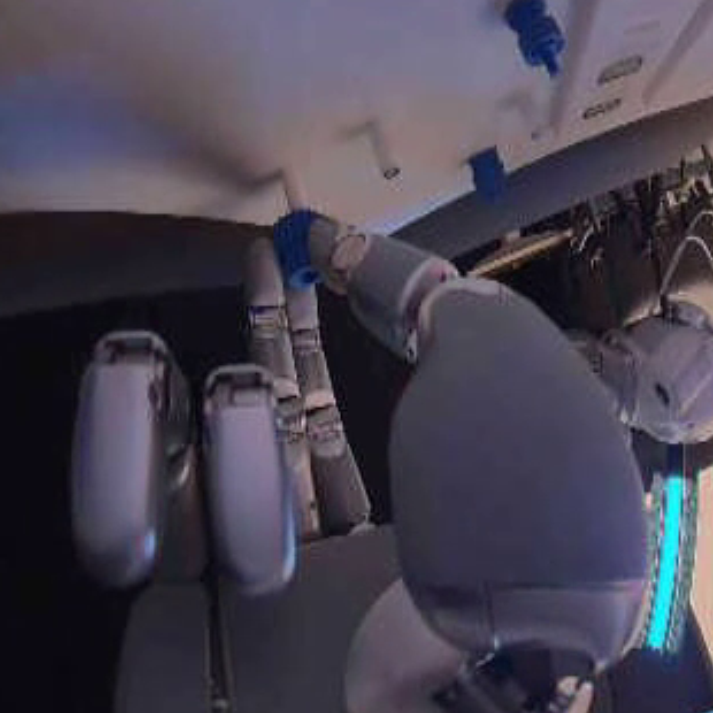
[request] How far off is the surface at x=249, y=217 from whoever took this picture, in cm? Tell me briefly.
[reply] The distance between the lens and the surface at x=249, y=217 is 15.4 centimetres.
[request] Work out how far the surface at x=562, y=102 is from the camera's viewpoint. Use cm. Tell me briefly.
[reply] Seen from the camera, the surface at x=562, y=102 lies at a depth of 12.2 centimetres.
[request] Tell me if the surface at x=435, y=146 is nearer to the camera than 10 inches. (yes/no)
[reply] yes
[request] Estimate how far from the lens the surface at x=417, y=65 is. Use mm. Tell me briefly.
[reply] Seen from the camera, the surface at x=417, y=65 lies at a depth of 90 millimetres.
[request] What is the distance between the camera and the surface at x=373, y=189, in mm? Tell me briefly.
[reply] In camera coordinates, the surface at x=373, y=189 has a depth of 182 millimetres.
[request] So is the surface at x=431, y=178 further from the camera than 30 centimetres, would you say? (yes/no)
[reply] no
